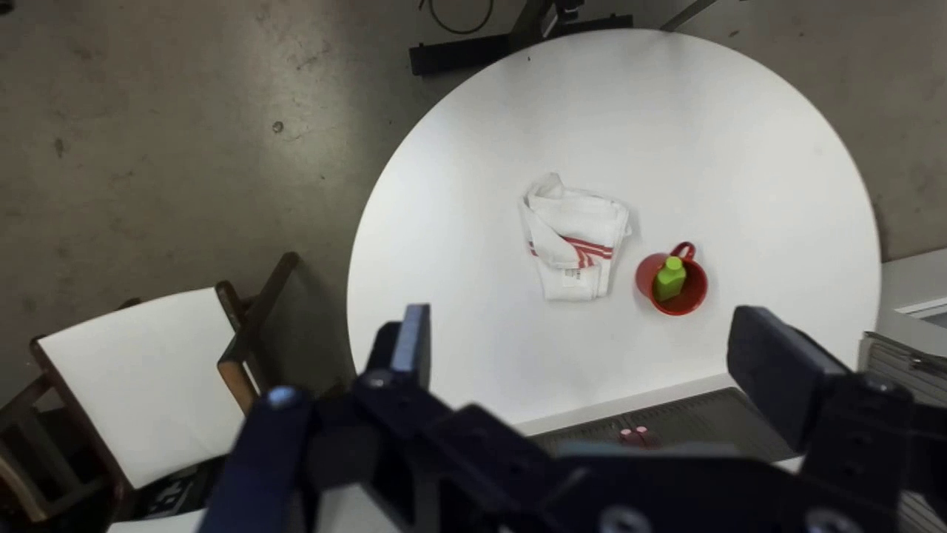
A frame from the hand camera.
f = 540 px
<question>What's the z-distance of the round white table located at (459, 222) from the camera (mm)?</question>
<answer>879 mm</answer>
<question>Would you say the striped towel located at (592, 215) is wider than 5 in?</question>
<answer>Yes</answer>
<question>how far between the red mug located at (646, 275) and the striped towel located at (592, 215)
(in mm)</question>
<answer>134 mm</answer>
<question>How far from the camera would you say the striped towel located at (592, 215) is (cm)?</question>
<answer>84.4 cm</answer>
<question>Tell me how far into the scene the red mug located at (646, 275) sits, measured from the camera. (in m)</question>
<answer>0.867 m</answer>
